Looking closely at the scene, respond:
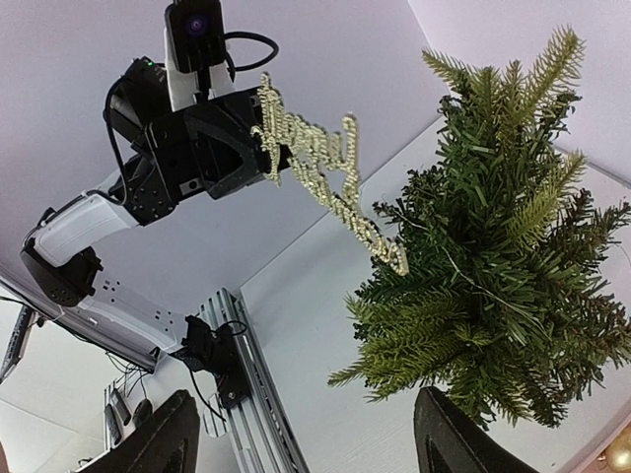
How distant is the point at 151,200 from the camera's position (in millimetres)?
321

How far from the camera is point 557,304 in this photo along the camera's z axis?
0.14m

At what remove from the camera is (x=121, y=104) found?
25.6 centimetres

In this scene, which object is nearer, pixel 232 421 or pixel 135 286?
pixel 232 421

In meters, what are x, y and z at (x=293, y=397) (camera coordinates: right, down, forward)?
(-0.027, 0.281, 0.550)

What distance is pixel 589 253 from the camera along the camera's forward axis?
0.15 metres

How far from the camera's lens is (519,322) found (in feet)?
0.51

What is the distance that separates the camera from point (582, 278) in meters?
0.14

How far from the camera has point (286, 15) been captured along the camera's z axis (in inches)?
21.08

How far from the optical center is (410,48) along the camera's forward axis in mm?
654

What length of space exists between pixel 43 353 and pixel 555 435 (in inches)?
63.93

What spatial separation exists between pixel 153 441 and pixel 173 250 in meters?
0.69

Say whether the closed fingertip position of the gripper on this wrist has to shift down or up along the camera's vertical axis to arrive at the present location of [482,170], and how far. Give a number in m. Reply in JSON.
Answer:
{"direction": "up", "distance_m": 0.085}

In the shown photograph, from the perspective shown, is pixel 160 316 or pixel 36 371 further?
pixel 36 371

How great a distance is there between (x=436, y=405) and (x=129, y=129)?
317 mm

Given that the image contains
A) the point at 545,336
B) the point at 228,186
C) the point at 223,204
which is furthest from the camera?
the point at 223,204

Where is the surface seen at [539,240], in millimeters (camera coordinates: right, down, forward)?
(125, 2, 155)

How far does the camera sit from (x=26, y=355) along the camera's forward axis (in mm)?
1034

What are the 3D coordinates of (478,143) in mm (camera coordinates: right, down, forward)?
(81, -45, 144)

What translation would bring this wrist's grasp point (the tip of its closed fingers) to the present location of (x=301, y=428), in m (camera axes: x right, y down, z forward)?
(-0.012, 0.266, 0.410)

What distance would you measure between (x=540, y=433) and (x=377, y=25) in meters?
0.76

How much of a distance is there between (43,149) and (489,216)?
2.264 ft

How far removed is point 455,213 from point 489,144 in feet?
0.14

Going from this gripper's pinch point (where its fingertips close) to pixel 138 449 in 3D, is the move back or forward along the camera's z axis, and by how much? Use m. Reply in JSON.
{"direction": "back", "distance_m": 0.034}

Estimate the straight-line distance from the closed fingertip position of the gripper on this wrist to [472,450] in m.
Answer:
0.05

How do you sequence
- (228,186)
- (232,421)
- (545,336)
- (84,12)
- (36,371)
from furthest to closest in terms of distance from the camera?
(36,371) > (232,421) > (84,12) > (228,186) > (545,336)

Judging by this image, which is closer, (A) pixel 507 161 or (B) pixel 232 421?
(A) pixel 507 161
